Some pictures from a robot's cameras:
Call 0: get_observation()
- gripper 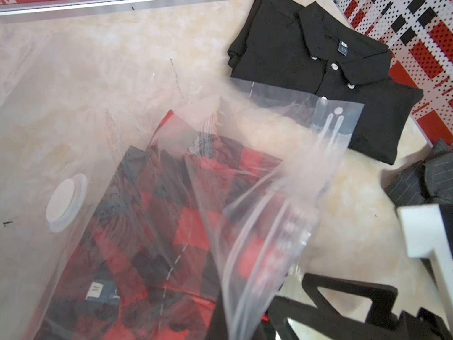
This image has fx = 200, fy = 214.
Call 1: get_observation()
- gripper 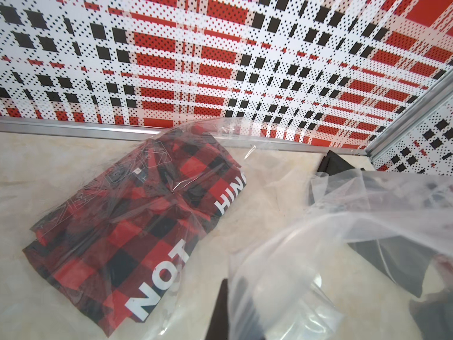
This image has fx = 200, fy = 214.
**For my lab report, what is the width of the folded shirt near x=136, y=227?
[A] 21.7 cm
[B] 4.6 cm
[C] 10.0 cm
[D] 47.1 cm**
[A] 21.7 cm

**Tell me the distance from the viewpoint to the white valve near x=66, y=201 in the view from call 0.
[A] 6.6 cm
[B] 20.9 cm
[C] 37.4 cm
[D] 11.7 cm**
[B] 20.9 cm

